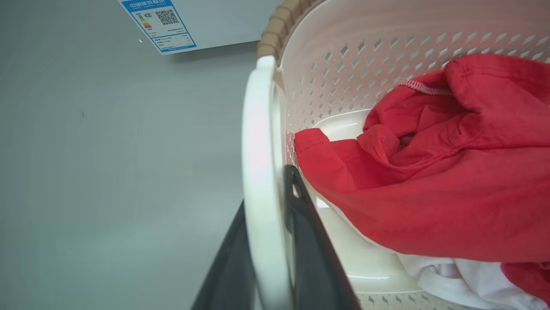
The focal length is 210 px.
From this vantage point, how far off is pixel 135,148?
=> 36.6 centimeters
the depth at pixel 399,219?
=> 13.8 centimeters
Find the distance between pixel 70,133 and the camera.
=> 37.1 centimeters
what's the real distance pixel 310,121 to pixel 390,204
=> 10.0 centimeters
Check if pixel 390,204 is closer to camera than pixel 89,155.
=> yes
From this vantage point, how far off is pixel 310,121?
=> 19.9 centimeters
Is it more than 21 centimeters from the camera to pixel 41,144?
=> yes
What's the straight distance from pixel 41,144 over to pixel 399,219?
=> 57.0 centimeters
